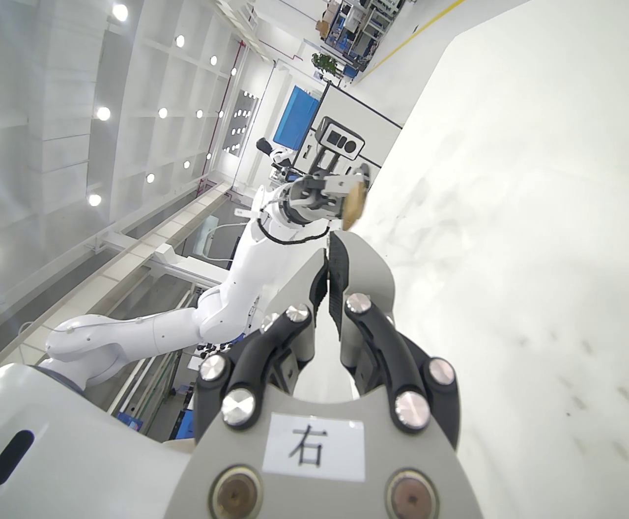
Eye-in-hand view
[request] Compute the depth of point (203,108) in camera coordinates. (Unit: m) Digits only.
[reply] 5.33
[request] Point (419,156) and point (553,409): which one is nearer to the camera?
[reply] point (553,409)
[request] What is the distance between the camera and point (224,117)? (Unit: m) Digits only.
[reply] 5.93
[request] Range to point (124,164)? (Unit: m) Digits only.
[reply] 3.92
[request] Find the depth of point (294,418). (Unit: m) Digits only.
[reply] 0.06
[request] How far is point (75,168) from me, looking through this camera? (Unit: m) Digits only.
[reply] 3.22
